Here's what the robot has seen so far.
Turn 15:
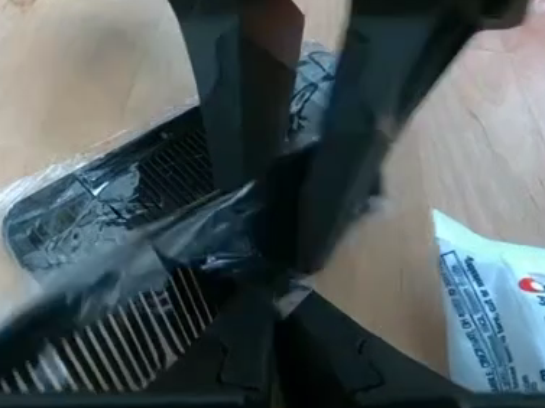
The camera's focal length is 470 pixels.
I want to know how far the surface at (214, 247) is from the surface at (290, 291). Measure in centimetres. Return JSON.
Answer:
{"value_cm": 1.9}
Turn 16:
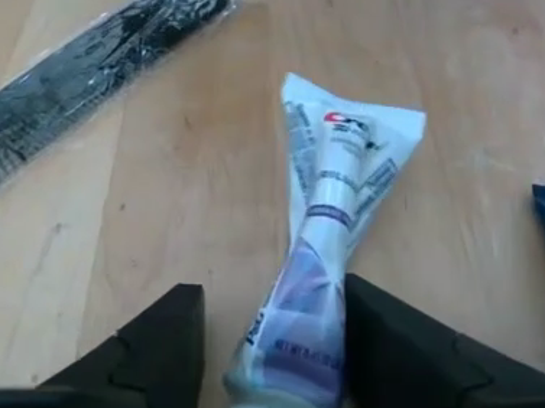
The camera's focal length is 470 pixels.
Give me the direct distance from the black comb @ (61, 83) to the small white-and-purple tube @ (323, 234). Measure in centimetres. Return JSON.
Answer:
{"value_cm": 10.6}
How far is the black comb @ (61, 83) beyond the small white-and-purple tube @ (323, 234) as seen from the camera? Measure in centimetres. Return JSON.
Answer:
{"value_cm": 5.0}
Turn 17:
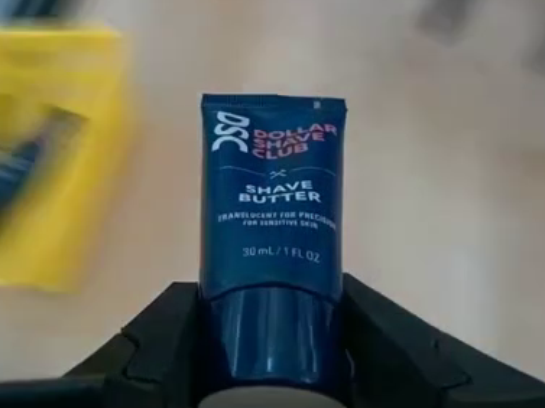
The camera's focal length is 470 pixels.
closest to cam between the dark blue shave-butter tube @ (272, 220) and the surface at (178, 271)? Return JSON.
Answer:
{"value": "dark blue shave-butter tube @ (272, 220)"}
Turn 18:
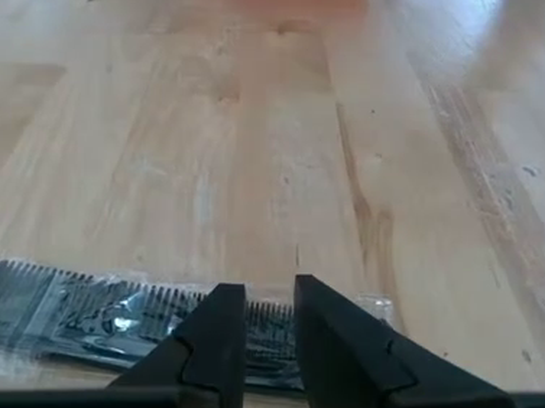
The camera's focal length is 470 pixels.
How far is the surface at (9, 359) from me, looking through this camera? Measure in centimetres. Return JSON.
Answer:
{"value_cm": 12.1}
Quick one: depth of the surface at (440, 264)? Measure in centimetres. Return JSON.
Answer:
{"value_cm": 16.5}
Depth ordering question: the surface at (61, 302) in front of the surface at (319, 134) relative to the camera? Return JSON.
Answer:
{"value": true}
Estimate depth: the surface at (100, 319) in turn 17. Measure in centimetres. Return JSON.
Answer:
{"value_cm": 22.4}
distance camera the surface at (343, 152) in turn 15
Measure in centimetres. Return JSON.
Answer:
{"value_cm": 9.6}
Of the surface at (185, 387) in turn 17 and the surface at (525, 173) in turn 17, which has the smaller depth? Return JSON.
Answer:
{"value": "surface at (185, 387) in turn 17"}
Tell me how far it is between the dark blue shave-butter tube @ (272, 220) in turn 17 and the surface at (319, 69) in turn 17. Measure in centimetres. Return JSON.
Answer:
{"value_cm": 21.9}
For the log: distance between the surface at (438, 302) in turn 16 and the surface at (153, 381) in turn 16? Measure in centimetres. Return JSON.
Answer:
{"value_cm": 7.4}
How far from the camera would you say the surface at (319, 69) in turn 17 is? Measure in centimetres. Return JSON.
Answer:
{"value_cm": 28.7}
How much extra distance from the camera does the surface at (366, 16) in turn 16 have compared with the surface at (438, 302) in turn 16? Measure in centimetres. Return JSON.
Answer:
{"value_cm": 5.9}
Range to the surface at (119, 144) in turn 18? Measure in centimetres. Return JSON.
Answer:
{"value_cm": 19.5}
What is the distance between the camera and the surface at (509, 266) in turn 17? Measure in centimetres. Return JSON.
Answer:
{"value_cm": 21.8}
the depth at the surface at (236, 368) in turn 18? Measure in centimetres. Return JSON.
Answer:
{"value_cm": 7.0}
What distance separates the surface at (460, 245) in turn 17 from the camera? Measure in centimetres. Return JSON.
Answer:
{"value_cm": 22.5}
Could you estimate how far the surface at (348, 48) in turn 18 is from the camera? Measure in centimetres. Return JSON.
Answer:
{"value_cm": 28.4}
